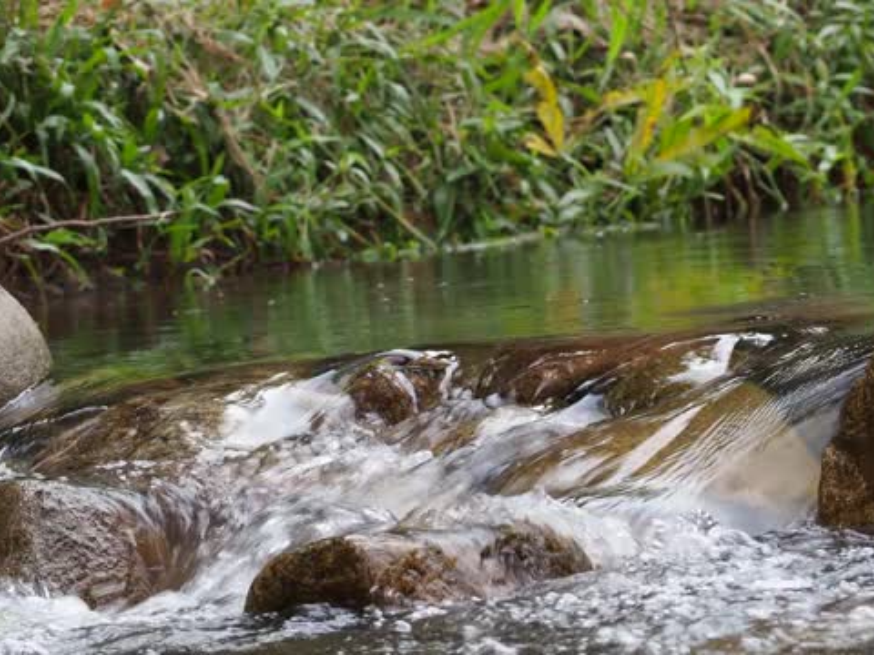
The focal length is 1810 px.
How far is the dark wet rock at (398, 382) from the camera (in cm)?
401.6
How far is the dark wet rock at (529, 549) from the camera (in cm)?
289.1
